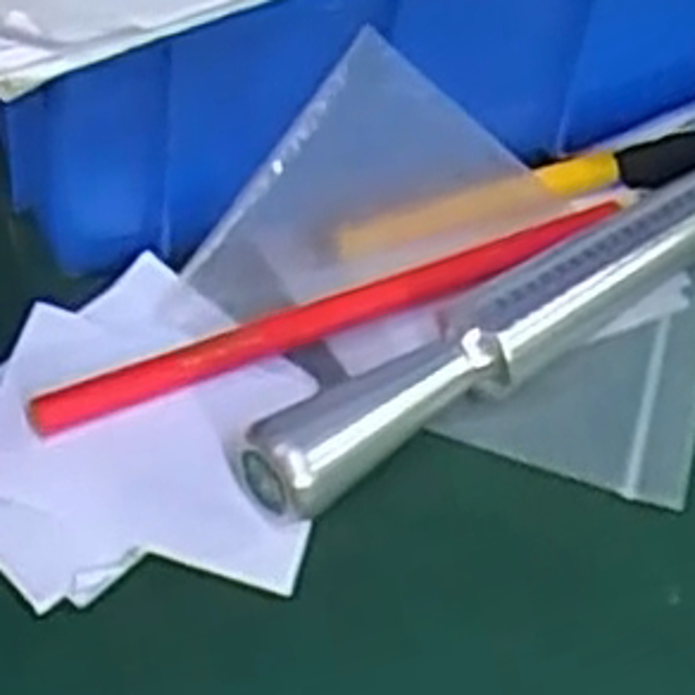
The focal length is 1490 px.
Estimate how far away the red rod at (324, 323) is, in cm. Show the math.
Opposite edges: (29, 416), (619, 211)
Real size ≈ 14.4 cm
Apparent size = sqrt((619 - 29)^2 + (416 - 211)^2) = 625 px
Depth = focal length * real size / apparent size = 1490 * 14.4 / 625 = 34.3 cm
